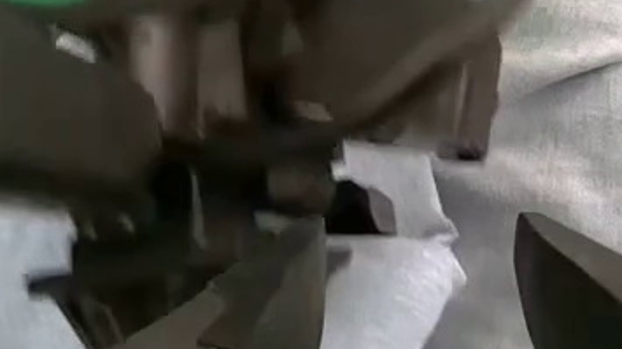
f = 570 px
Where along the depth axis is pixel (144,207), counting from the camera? Close to 0.135 meters.
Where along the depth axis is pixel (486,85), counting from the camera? Close to 0.148 meters.
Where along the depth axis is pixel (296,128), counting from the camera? Close to 0.143 meters.
